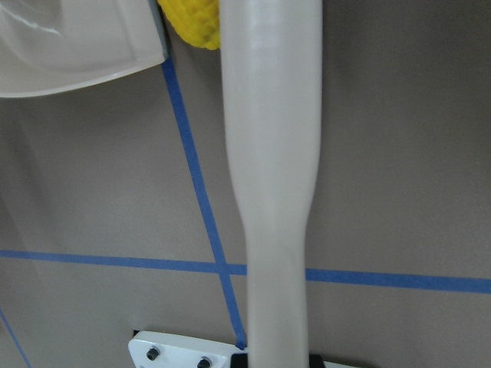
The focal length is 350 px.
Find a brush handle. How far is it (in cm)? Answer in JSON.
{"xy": [271, 37], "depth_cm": 10.8}
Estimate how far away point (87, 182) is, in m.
0.319
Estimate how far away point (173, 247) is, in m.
0.303
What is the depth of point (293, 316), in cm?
11.7
